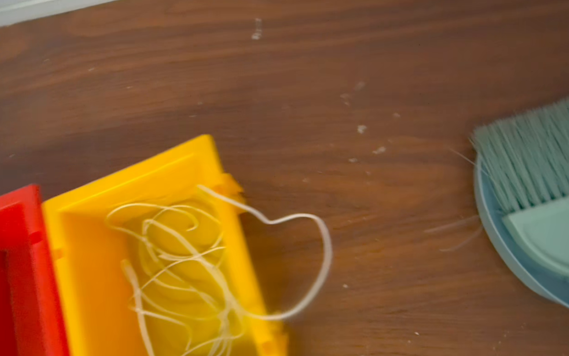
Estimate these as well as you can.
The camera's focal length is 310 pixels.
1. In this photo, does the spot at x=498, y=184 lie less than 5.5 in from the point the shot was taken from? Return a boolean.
false
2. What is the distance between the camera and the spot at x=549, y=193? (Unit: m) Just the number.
0.254
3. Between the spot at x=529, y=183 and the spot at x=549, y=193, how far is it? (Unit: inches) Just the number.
0.6
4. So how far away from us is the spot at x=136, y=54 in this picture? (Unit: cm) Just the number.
30.0
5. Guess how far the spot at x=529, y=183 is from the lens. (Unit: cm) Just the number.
25.2
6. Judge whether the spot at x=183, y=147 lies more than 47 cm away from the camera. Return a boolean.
false
